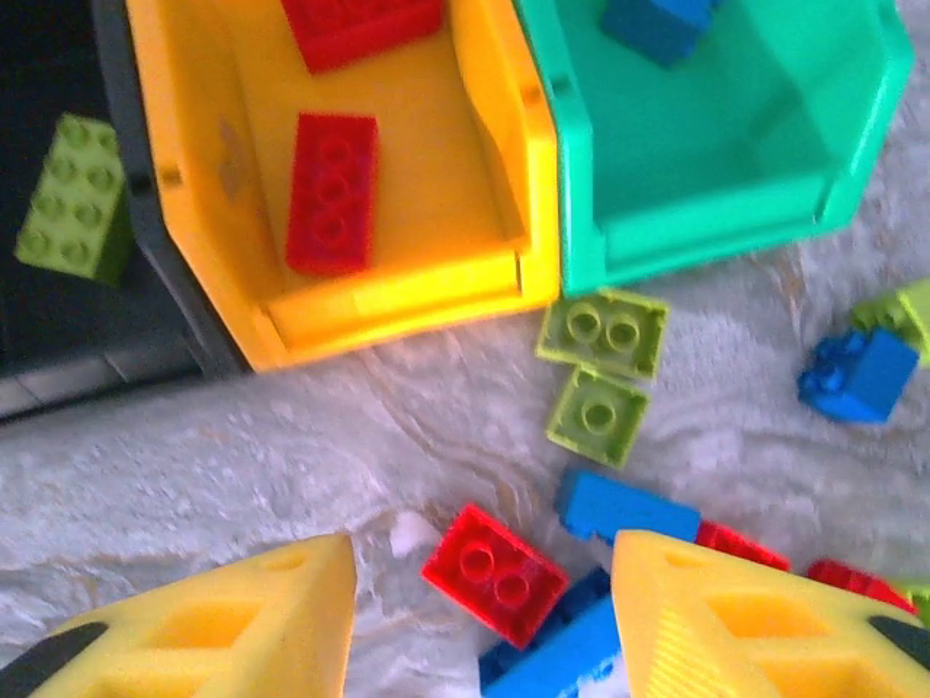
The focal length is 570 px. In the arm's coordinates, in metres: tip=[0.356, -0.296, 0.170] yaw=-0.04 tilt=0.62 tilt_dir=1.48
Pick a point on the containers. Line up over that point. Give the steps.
Containers: at (393, 298)
Going straight down, the gripper lands at: (467, 494)
Gap right in the picture ≈ -0.028 m
Gap up in the picture ≈ 0.072 m
Picture right, in the arm's axes = (cos(yaw), sin(yaw)) = (cos(-0.04), sin(-0.04)) = (0.999, -0.040)
Picture up, in the arm's axes = (-sin(yaw), cos(yaw)) = (0.040, 0.999)
Move = gap right · picture right + gap up · picture up = -0.028 · (0.999, -0.040) + 0.072 · (0.040, 0.999) = (-0.025, 0.073) m
New position = tip + move = (0.356, -0.296) + (-0.025, 0.073) = (0.331, -0.223) m
Length of the move = √((-0.025)² + 0.073²) = 0.077 m
Lined up before moving (within 0.02 m)? 0.077 ≥ 0.02, so no
